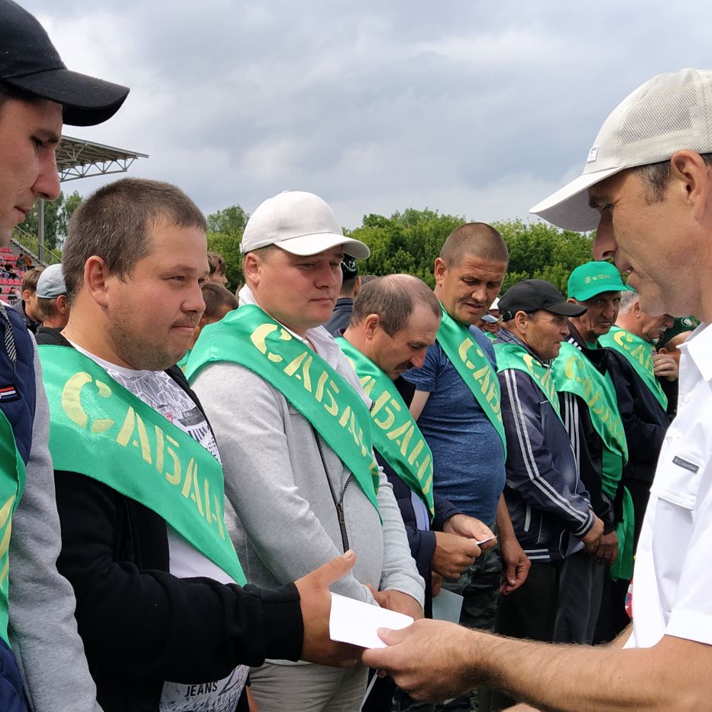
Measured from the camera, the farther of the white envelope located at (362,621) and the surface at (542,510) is the surface at (542,510).
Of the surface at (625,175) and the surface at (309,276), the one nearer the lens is the surface at (625,175).
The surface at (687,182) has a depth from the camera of 1.53 m.
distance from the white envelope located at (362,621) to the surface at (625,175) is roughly 0.72 m
